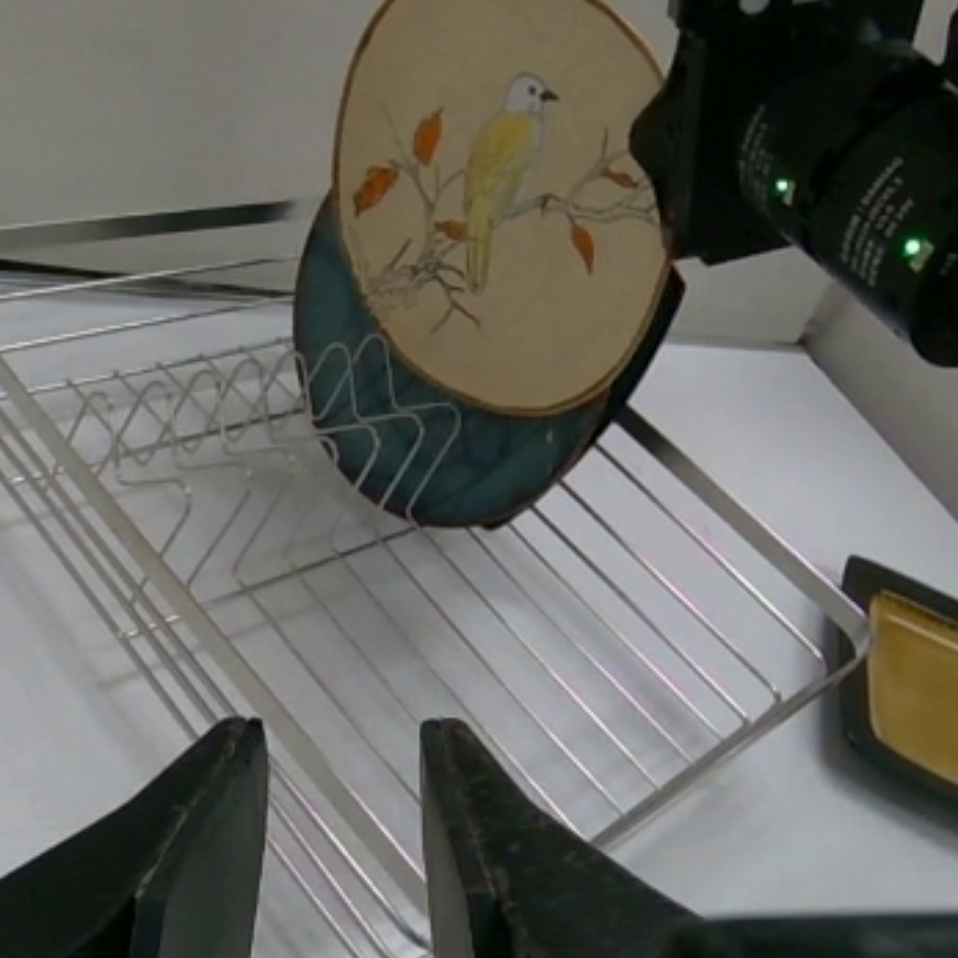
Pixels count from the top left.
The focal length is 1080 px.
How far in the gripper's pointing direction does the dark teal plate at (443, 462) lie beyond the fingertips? 35.1 centimetres.
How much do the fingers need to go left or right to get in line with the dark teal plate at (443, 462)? For the dark teal plate at (443, 462): 4.1 centimetres to the right.
